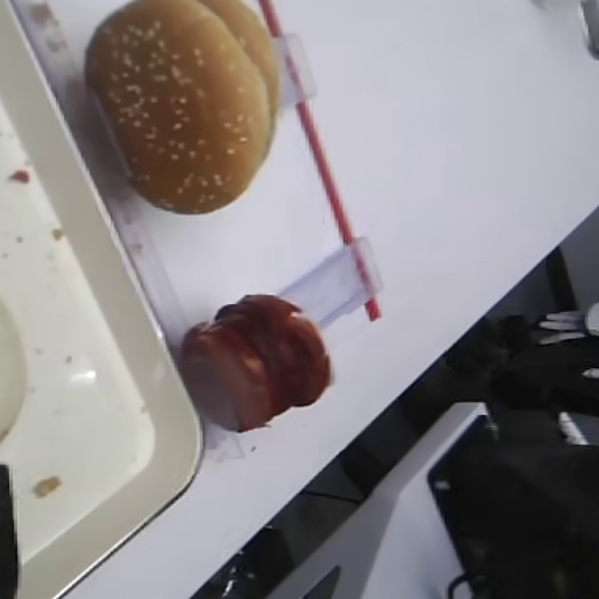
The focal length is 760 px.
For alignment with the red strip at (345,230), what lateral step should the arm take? Right: 64 millimetres
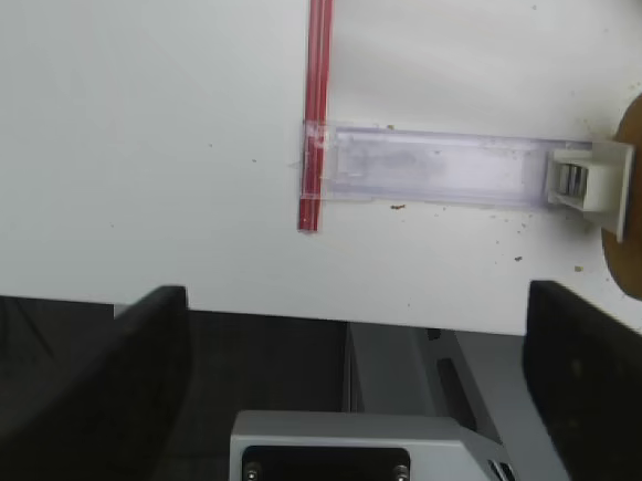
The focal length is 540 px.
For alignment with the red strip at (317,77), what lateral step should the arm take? Left: 17 millimetres
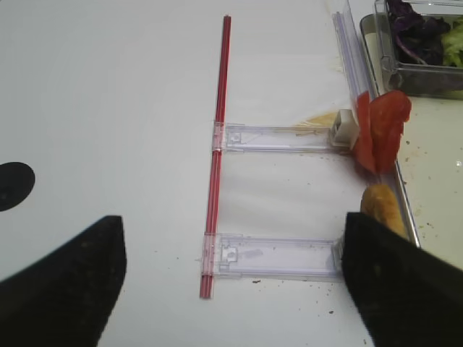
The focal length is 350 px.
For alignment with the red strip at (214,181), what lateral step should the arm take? Left: 17 millimetres
